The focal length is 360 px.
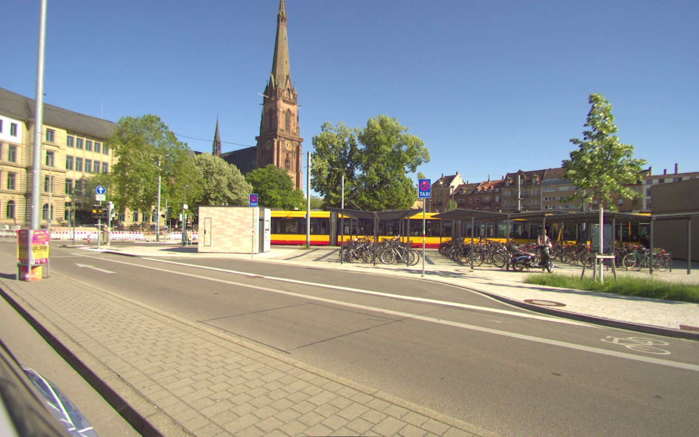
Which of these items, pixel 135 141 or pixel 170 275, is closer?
pixel 170 275

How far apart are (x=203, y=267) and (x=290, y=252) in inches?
404

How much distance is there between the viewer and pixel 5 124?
196 feet

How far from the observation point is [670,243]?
72.9 ft

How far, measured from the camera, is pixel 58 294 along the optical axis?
7.31m

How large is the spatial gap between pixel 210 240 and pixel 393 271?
12.9 metres

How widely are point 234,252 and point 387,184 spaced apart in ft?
147

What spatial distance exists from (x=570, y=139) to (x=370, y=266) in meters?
8.93

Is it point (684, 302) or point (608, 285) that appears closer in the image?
point (684, 302)

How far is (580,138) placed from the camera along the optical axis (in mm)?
11371

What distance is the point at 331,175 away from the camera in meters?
61.7

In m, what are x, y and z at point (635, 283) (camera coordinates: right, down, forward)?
(7.99, 1.77, 9.98)

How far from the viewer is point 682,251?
21354mm

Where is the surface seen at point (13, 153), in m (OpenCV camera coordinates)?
(-55.83, -10.51, 61.30)

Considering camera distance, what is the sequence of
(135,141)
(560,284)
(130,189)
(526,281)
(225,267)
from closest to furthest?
(560,284) → (526,281) → (225,267) → (135,141) → (130,189)

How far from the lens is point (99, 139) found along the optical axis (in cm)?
7416

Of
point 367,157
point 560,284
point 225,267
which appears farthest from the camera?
point 367,157

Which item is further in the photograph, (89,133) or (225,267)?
(89,133)

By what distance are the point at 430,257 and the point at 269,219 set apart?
35.2 feet

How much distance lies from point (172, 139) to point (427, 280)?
2548 inches

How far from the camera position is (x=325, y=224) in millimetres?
33014

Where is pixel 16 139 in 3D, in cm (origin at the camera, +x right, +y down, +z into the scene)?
(-5533, -1274, 6144)

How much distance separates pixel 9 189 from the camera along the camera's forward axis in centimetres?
6056
